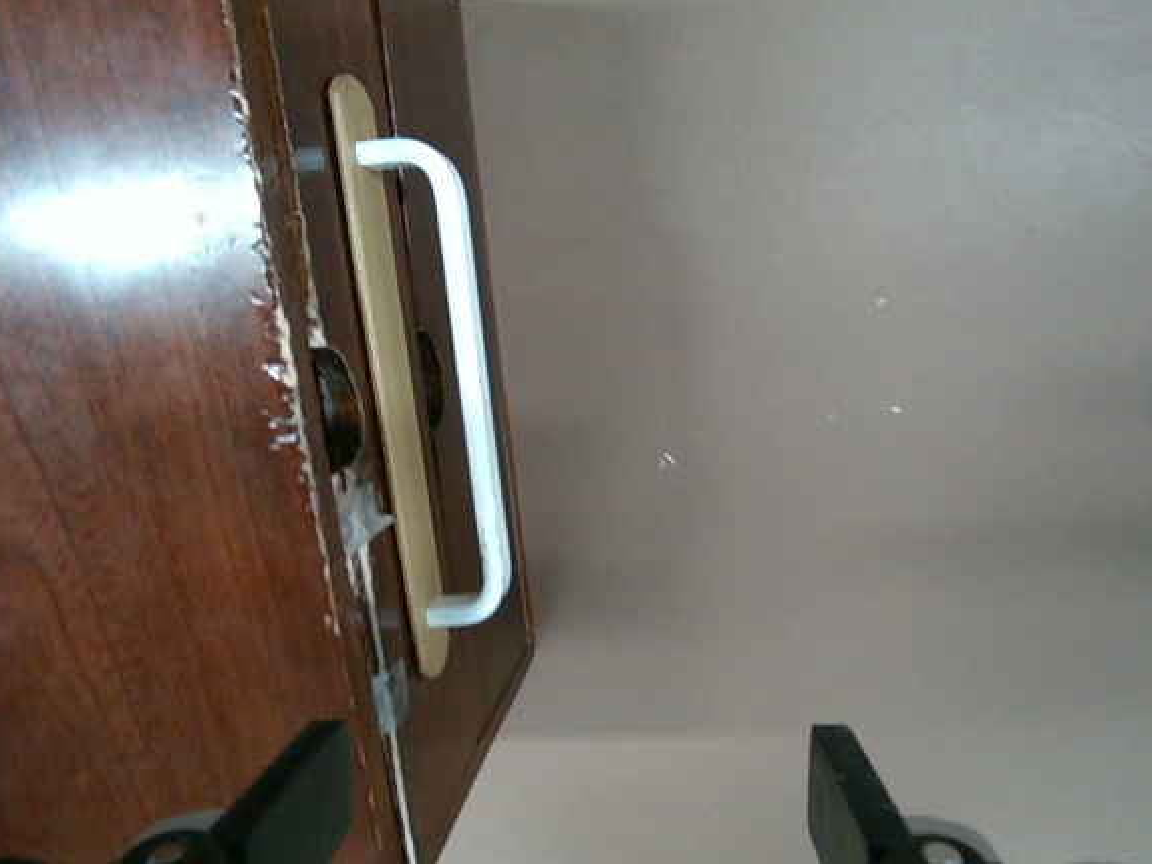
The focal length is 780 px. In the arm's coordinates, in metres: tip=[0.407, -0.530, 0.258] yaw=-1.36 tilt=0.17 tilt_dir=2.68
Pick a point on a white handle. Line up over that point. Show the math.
White handle: at (387, 152)
Where the gripper would land: (660, 480)
Gap right in the picture ≈ -0.074 m
Gap up in the picture ≈ 0.143 m
Picture right, in the arm's axes = (cos(yaw), sin(yaw)) = (cos(-1.36), sin(-1.36)) = (0.209, -0.978)
Picture up, in the arm's axes = (-sin(yaw), cos(yaw)) = (0.978, 0.209)
Move = gap right × picture right + gap up × picture up = -0.074 × (0.209, -0.978) + 0.143 × (0.978, 0.209) = (0.124, 0.102) m
Goal = tip + move = (0.407, -0.530) + (0.124, 0.102) = (0.531, -0.428) m
Length of the move = √(0.124² + 0.102²) = 0.161 m
Already lined up (within 0.02 m)? 0.161 ≥ 0.02, so no
